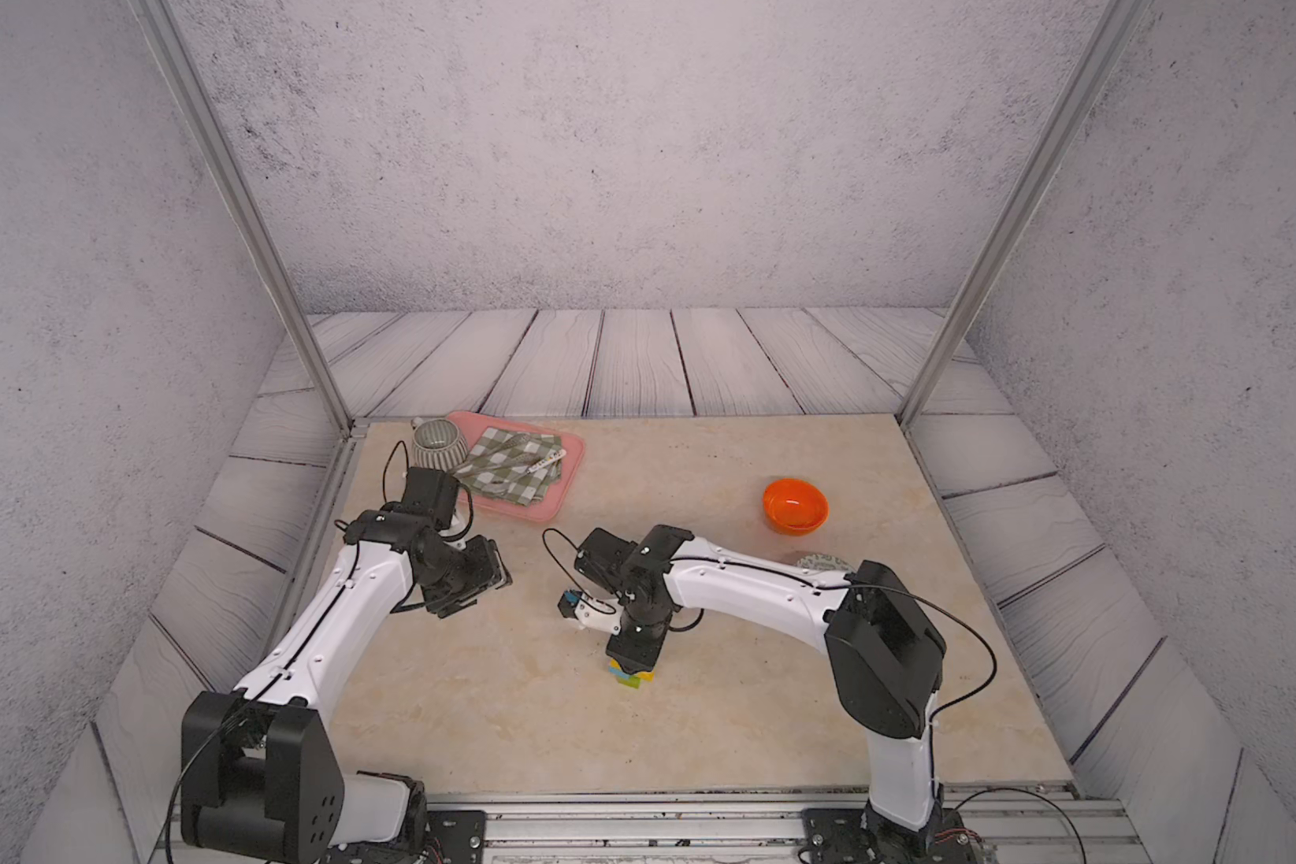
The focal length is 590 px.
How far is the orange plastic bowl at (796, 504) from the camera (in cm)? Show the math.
Edges: (773, 482), (818, 527)
True size ≈ 10.7 cm
Size in the image = √((818 - 773)² + (527 - 482)²) = 64 px
Distance from the camera = focal length · true size / size in the image = 590 · 10.7 / 64 = 98.6 cm
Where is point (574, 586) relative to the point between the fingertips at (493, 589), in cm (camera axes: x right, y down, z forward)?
11.6, -1.4, -4.8
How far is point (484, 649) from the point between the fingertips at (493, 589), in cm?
14.1
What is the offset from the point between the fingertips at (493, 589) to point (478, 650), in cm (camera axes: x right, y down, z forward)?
-3.7, 11.2, 8.3
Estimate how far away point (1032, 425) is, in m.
0.93
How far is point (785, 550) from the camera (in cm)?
103.5
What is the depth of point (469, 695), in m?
0.88
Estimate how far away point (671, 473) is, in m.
1.16
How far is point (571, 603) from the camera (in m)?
0.80
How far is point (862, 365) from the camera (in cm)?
118.1
